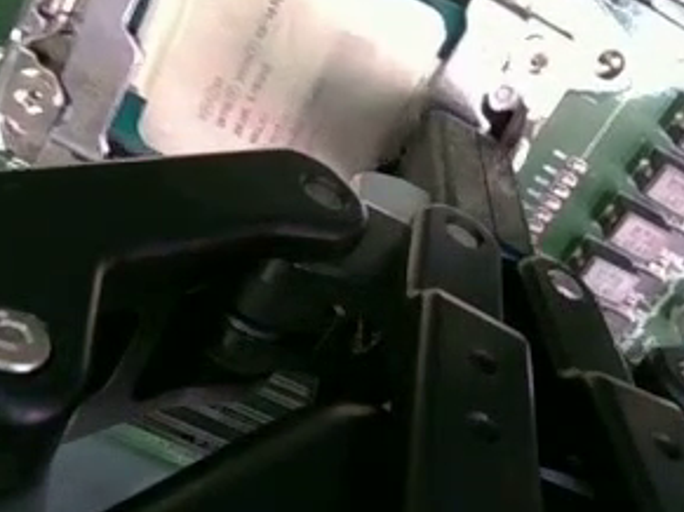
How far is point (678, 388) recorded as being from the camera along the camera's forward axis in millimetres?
118

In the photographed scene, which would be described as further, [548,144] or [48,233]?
[548,144]

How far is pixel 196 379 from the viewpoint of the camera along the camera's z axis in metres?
0.111

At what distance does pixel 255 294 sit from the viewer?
108mm

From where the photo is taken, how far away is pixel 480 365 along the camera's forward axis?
9.5 cm

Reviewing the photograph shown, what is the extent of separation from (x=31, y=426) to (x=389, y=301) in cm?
4.8

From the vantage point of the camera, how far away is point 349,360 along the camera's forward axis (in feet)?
0.355

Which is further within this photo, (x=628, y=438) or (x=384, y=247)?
(x=384, y=247)

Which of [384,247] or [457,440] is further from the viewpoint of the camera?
[384,247]

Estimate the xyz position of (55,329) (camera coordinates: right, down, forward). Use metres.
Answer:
(-0.024, 0.006, 0.078)

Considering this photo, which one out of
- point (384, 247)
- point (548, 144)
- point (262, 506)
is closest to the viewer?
point (262, 506)

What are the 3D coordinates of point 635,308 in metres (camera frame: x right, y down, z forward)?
(0.057, 0.010, 0.178)

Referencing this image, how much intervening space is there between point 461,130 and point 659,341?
6.5 cm

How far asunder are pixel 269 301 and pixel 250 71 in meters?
0.055

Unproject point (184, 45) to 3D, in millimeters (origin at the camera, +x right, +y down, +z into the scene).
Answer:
(-25, -34, 150)

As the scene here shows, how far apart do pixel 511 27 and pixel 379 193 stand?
38 millimetres

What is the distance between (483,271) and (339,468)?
40 mm

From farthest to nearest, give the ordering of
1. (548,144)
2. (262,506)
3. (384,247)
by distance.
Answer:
(548,144), (384,247), (262,506)

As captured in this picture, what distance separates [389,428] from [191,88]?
0.083 m

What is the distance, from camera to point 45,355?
0.248ft

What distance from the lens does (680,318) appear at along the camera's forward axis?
175mm

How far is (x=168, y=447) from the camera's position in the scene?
0.201 m

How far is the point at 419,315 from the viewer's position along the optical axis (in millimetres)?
98
